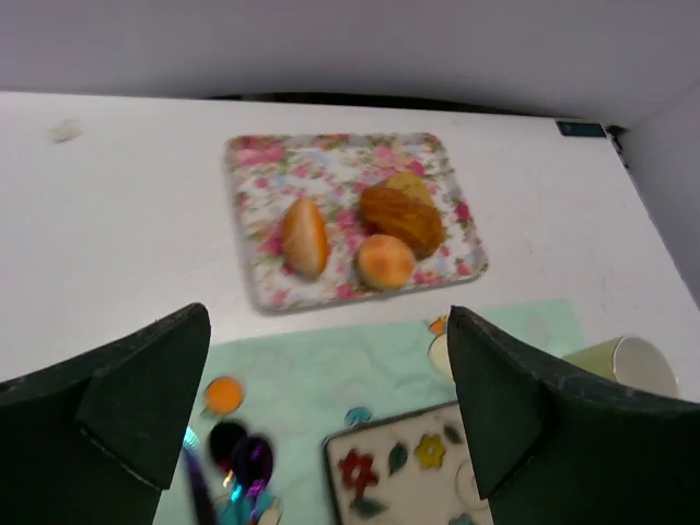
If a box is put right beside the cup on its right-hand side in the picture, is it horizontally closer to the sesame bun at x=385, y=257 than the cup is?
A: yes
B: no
B

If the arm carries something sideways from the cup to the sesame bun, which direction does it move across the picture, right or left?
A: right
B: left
B

